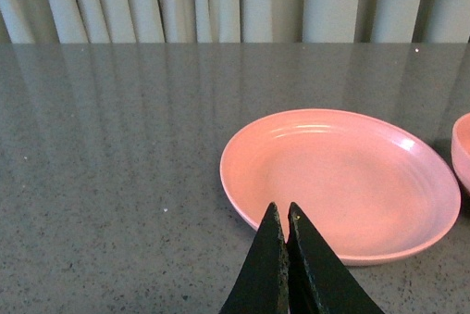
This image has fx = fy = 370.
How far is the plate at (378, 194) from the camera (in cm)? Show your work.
True size ~ 19.0 cm
Edge pixels: (230, 140), (451, 226)
Size in pixels = sqrt((451 - 230)**2 + (226 - 140)**2) = 237 px
Depth = focal length * true size / size in pixels = 370 * 19.0 / 237 = 29.7 cm
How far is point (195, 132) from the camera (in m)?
0.414
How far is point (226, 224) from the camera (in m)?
0.292
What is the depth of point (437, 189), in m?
0.302
